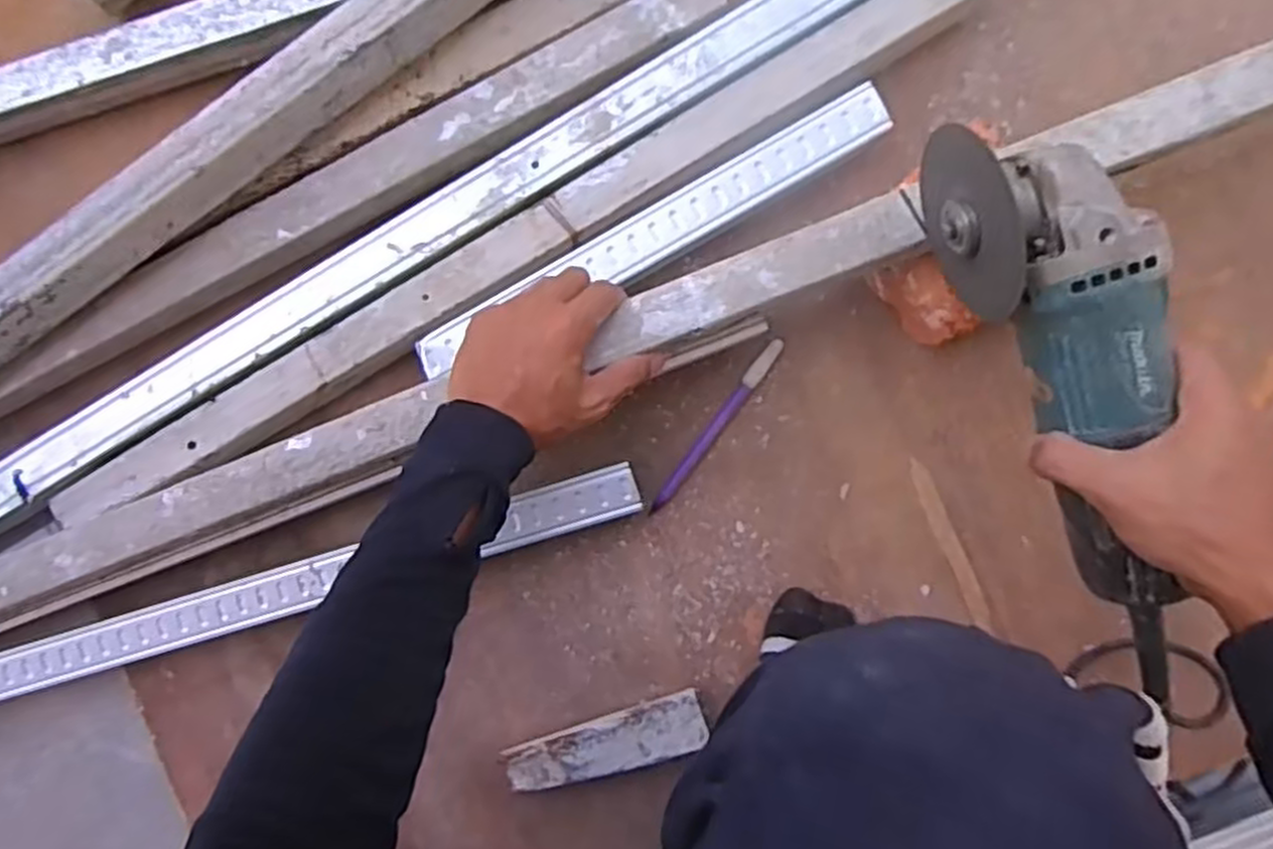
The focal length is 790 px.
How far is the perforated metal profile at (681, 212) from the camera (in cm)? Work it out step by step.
Opposite edges: (420, 371), (885, 104)
Physical span across the view ~ 35.7 cm
Span in the image = sqrt((885 - 420)**2 + (371 - 104)**2) = 536 px
Depth = focal length * physical span / span in the image = 790 * 35.7 / 536 = 52.6 cm
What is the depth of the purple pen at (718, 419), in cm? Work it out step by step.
Opposite edges: (782, 340), (652, 513)
Physical span across the view ~ 15.5 cm
Span in the image = sqrt((782 - 652)**2 + (513 - 340)**2) = 216 px
Depth = focal length * physical span / span in the image = 790 * 15.5 / 216 = 56.7 cm
